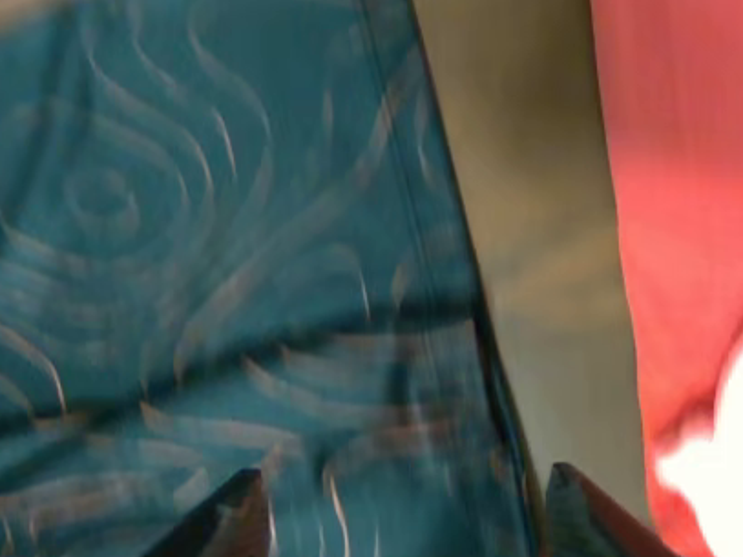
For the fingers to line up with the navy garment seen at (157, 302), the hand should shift ten centimetres to the left.
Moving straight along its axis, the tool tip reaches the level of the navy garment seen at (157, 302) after fourteen centimetres.
